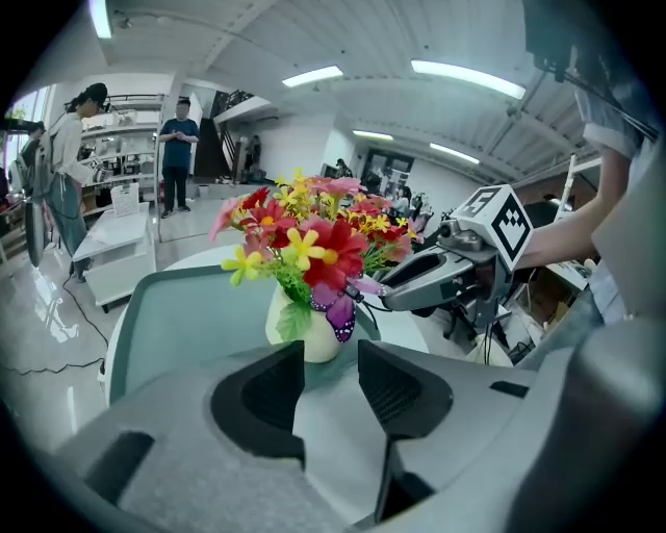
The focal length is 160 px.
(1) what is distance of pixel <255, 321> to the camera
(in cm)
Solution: 20.1 centimeters
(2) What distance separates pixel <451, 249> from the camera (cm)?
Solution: 16.4 centimeters
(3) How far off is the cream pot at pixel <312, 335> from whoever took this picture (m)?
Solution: 0.143 meters
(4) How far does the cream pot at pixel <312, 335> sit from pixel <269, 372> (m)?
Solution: 0.076 meters
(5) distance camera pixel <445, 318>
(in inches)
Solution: 58.7 inches
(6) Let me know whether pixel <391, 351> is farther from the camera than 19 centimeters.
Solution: no
